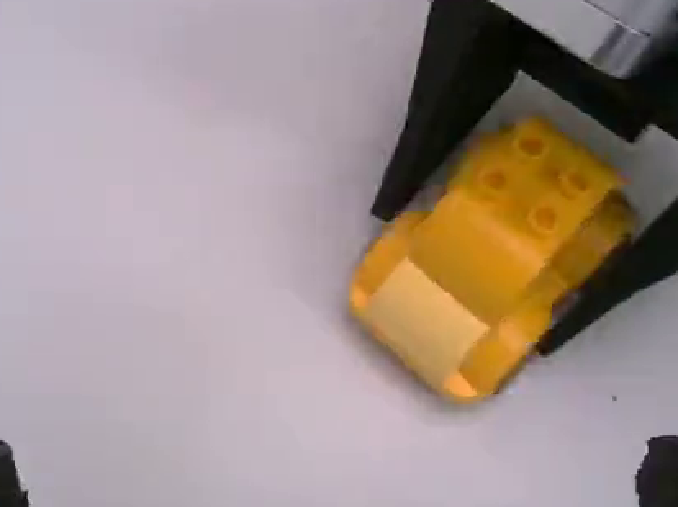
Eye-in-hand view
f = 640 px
Question: What's the distance between the gripper's fingertips and the yellow block assembly near column 505, row 239, in millimetres? Tell me briefly.
Answer: My estimate: 109mm.

